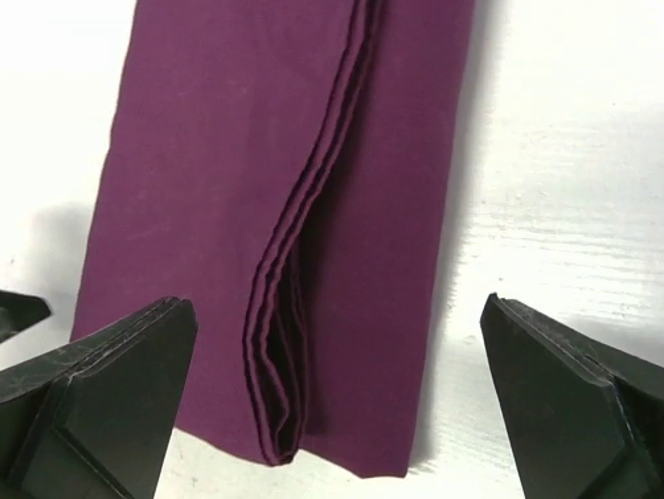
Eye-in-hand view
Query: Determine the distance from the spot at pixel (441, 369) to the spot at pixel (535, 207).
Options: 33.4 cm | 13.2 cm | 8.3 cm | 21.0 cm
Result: 8.3 cm
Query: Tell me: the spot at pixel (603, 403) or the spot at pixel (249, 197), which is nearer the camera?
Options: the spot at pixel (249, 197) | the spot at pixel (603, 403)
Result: the spot at pixel (603, 403)
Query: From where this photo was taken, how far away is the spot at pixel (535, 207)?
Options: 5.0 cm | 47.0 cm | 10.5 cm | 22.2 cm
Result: 22.2 cm
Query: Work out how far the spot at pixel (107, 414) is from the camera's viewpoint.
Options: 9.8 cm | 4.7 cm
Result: 9.8 cm
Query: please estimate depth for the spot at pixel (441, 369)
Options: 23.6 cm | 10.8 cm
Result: 23.6 cm
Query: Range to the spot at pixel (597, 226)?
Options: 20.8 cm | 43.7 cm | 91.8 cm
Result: 20.8 cm
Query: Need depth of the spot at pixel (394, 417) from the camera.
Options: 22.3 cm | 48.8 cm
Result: 22.3 cm
